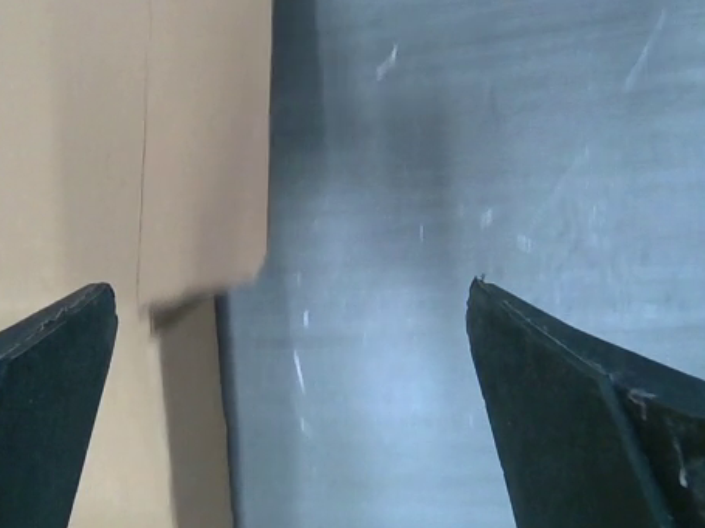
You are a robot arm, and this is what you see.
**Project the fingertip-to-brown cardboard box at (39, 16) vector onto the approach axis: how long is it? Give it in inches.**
5.2

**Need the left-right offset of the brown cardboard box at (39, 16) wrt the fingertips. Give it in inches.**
3.8 left

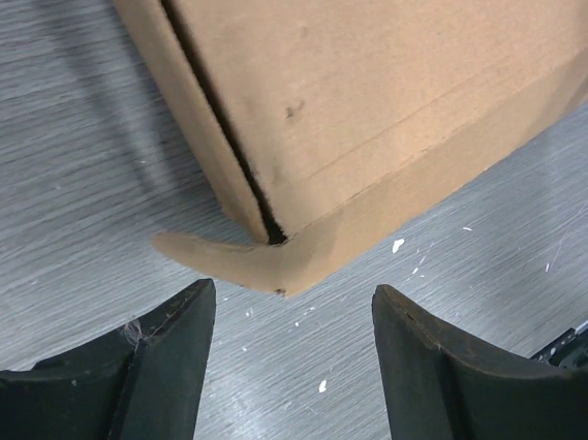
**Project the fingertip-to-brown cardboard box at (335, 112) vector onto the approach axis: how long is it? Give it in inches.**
1.5

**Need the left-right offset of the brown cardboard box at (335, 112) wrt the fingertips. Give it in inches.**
0.6 right

